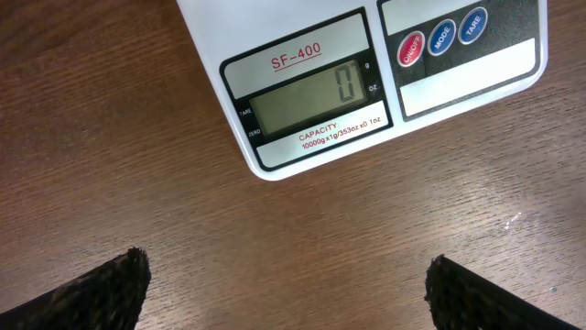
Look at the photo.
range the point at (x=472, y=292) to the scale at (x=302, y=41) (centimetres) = 11.0
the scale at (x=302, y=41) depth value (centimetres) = 12.9
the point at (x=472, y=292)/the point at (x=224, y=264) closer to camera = point at (x=472, y=292)
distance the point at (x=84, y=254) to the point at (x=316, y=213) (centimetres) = 13.9
